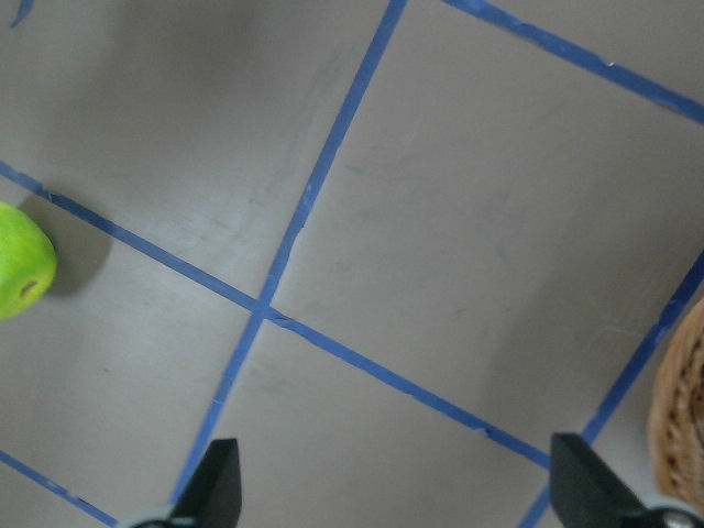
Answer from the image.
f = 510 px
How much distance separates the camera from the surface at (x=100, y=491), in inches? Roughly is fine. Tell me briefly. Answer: The surface at (x=100, y=491) is at a depth of 17 inches.
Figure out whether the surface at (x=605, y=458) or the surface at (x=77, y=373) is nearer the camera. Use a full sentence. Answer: Looking at the surface at (x=77, y=373) and the surface at (x=605, y=458), what sits nearer the lens is the surface at (x=605, y=458).
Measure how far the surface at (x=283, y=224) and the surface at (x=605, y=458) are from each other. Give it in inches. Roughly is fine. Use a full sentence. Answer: The actual distance between the surface at (x=283, y=224) and the surface at (x=605, y=458) is close to 11 inches.
